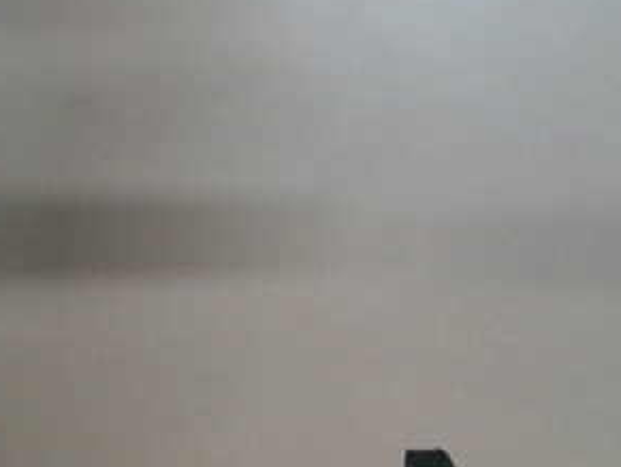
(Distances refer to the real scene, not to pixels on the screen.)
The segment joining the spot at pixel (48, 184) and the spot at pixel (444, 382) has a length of 18 cm.
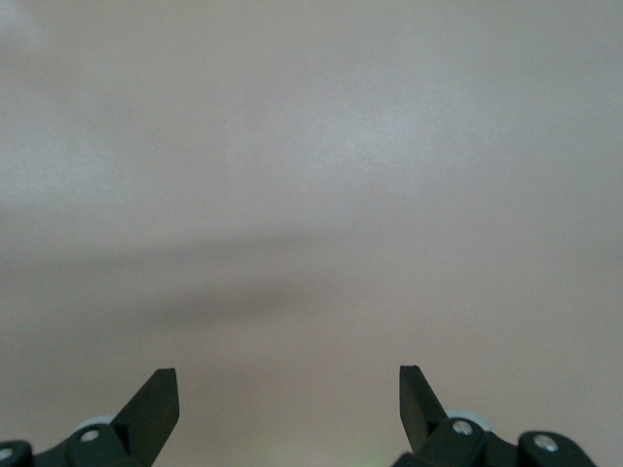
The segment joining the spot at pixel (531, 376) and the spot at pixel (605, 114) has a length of 45 cm.
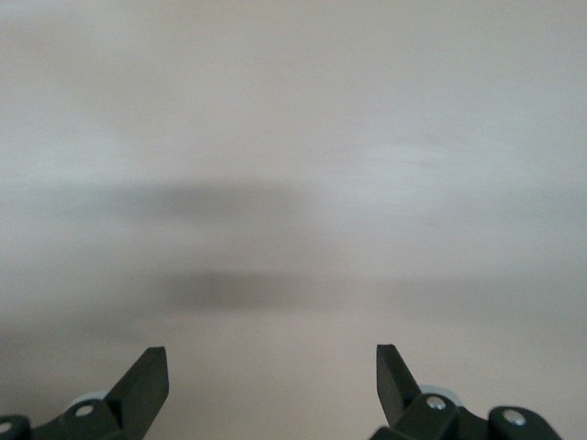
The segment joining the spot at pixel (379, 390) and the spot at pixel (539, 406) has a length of 28 cm.
